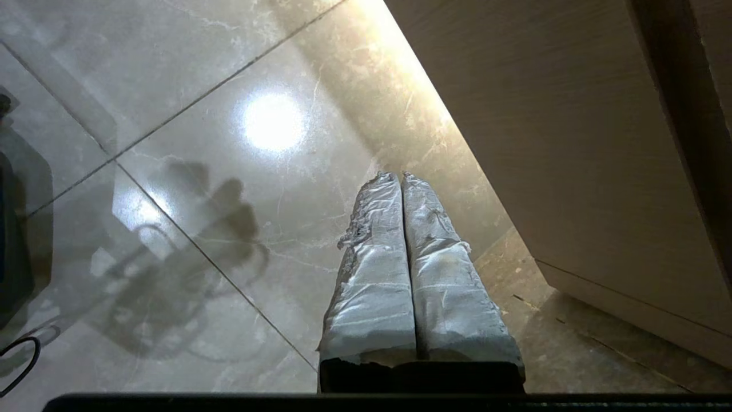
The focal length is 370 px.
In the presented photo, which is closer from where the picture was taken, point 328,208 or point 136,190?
point 136,190

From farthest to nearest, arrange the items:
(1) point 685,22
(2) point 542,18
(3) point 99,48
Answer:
1. (3) point 99,48
2. (2) point 542,18
3. (1) point 685,22

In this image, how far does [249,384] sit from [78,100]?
548 mm

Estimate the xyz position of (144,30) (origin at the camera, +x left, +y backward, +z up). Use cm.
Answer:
(33.4, -54.8, 26.3)

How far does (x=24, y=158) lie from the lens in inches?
20.64

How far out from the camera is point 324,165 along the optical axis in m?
0.667

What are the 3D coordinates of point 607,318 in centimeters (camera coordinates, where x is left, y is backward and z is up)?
(-34.6, -52.9, -16.1)

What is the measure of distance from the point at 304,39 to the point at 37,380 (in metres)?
0.689

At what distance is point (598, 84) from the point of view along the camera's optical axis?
0.972 ft

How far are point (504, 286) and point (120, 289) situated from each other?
662 mm

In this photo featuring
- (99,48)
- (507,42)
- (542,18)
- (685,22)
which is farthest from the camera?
(99,48)

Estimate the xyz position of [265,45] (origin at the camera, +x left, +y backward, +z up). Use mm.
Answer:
(169, -605, 265)

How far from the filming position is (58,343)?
22.55 inches

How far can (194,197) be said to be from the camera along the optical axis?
1.988 ft

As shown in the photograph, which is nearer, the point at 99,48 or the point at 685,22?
the point at 685,22

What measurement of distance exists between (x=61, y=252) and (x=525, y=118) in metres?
0.674

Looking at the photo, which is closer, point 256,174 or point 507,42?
point 507,42

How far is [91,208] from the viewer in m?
0.560

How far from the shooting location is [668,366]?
0.435m

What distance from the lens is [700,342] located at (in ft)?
1.323

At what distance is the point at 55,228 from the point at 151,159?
0.171m

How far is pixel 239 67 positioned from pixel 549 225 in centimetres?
52.6

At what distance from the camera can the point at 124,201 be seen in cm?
57.4
